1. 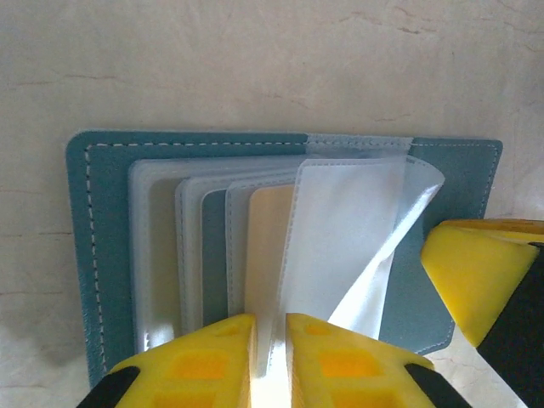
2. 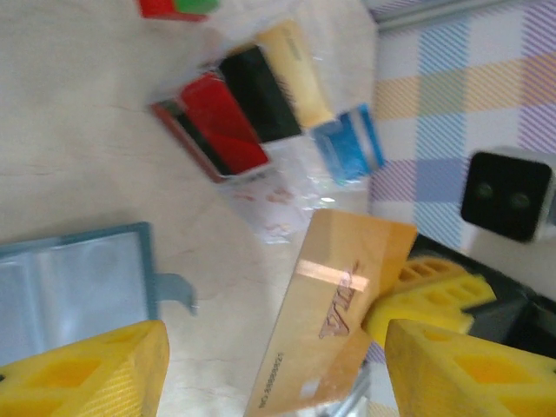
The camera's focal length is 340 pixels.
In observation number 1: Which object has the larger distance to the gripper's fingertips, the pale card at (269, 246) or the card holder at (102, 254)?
card holder
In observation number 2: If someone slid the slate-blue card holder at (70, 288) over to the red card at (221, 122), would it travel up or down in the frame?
up
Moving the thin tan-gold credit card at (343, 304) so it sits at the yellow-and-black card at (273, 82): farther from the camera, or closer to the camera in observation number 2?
farther
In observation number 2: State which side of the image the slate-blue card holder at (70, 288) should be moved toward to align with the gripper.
right
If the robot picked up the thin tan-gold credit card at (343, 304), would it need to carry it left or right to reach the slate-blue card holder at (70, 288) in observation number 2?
left
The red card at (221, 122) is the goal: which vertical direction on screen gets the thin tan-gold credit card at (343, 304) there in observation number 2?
up
